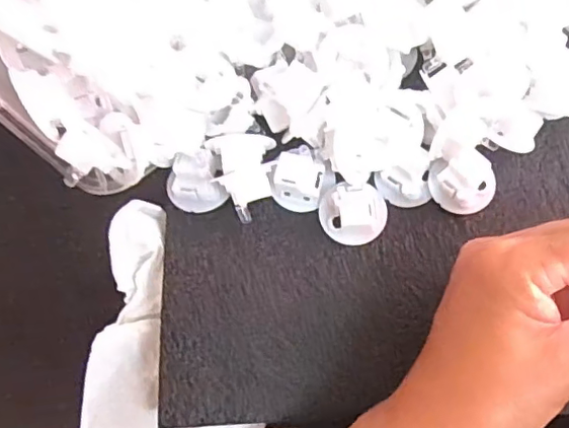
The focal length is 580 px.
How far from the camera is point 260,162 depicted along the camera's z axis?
0.966 feet

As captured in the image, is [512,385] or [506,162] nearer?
[512,385]

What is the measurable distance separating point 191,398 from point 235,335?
3.4 centimetres

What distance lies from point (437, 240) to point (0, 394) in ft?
1.04

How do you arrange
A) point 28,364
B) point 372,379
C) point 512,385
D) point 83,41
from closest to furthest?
point 512,385 < point 372,379 < point 83,41 < point 28,364

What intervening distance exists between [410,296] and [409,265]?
16 mm

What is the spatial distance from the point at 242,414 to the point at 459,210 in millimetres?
141

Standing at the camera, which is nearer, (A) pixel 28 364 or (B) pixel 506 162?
(B) pixel 506 162

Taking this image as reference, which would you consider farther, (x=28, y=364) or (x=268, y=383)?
(x=28, y=364)

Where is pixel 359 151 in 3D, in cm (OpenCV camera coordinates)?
(3.8, -3.0, 28.7)

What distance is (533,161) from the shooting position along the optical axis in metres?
0.28

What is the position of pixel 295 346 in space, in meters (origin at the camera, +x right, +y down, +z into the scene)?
(0.005, 0.063, 0.270)

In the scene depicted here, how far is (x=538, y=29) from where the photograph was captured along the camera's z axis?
28.3cm

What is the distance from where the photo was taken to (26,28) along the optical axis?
0.28 meters

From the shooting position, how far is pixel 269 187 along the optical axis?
28.9 centimetres

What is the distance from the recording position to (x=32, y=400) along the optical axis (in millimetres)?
429

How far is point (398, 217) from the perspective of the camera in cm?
28.5

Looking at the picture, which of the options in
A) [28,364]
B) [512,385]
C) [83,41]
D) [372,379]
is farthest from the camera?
[28,364]

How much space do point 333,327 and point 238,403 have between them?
0.06 metres

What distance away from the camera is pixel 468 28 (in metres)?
0.28

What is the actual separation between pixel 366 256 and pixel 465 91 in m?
0.09

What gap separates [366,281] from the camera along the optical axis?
0.910 ft

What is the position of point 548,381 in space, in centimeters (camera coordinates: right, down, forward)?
(9.8, 6.2, 19.6)
